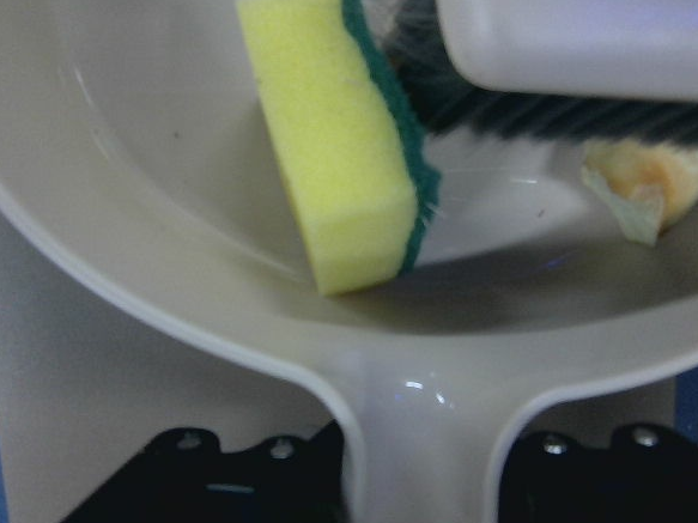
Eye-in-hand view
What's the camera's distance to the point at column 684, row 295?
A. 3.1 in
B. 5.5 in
B.
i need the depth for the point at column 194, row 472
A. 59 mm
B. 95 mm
B.
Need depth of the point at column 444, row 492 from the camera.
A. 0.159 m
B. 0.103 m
B.
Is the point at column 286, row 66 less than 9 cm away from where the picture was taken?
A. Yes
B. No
B.
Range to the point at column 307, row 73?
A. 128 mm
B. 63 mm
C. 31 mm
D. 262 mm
A.
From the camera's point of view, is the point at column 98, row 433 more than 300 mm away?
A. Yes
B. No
B.
